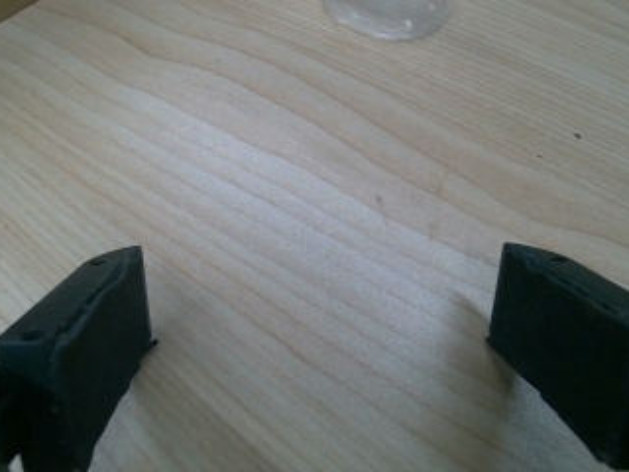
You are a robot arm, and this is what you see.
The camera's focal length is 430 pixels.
Operator: Estimate the true distance between the spot at (282, 73) and the spot at (6, 309). Measure in inches. A rough figure will do.
Robot: 4 inches
Operator: How far away does the spot at (282, 73) sit from the point where this was shot in inches? A rough figure will do.
Robot: 6 inches
Operator: From the camera, how far is the spot at (482, 364) in inches? A rough figure will do.
Robot: 4 inches
Operator: Give me the depth of the spot at (384, 140). Measure in inches. A rough figure will do.
Robot: 5 inches
Operator: Straight-line distance, the spot at (482, 364) to the spot at (384, 140) in inches? A rough figure will do.
Robot: 3 inches
Operator: Which of the spot at (6, 309) and the spot at (533, 150) is the camera farther from?
Robot: The spot at (533, 150)
